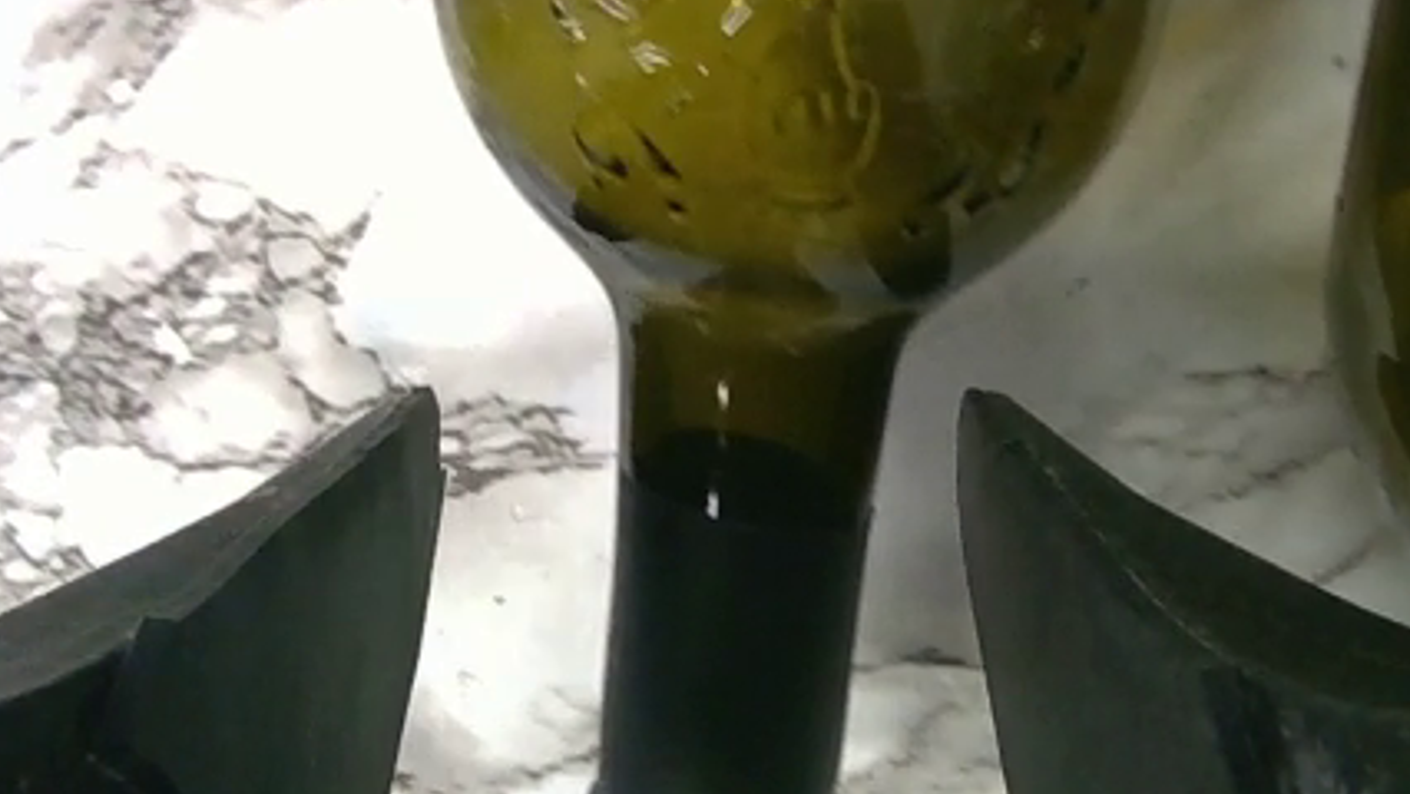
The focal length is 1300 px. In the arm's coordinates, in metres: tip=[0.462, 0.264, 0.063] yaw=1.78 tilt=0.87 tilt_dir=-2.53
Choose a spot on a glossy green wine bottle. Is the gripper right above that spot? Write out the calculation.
Glossy green wine bottle: at (796, 54)
Going straight down, the gripper lands at: (694, 430)
Offset right in the picture ≈ 0.027 m
Offset up in the picture ≈ 0.039 m
Picture right, in the arm's axes = (cos(yaw), sin(yaw)) = (cos(1.78), sin(1.78)) = (-0.208, 0.978)
Picture up, in the arm's axes = (-sin(yaw), cos(yaw)) = (-0.978, -0.208)
Move = offset right * picture right + offset up * picture up = 0.027 * (-0.208, 0.978) + 0.039 * (-0.978, -0.208) = (-0.044, 0.018) m
New position = tip + move = (0.462, 0.264) + (-0.044, 0.018) = (0.418, 0.282) m
Length of the move = sqrt((-0.044)^2 + 0.018^2) = 0.048 m
Lined up (within 0.02 m)? 0.048 >= 0.02, so no
